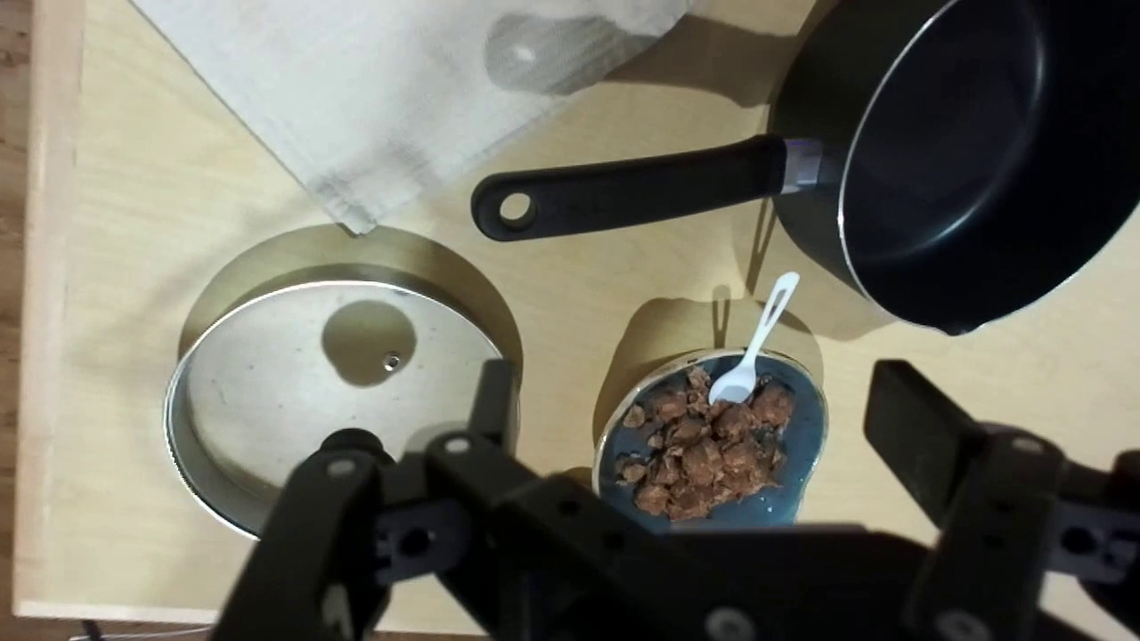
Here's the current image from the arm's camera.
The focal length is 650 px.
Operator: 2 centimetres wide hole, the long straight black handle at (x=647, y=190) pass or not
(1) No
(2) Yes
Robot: 1
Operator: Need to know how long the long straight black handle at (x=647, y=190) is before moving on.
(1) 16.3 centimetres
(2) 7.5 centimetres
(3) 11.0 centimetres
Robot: 1
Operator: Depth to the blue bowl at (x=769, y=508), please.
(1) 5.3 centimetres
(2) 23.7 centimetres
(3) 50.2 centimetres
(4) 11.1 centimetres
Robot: 3
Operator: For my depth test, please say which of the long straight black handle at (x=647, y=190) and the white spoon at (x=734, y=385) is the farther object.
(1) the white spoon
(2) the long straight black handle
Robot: 1
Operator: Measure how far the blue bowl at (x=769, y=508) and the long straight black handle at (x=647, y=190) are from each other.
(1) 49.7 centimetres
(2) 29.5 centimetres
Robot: 2
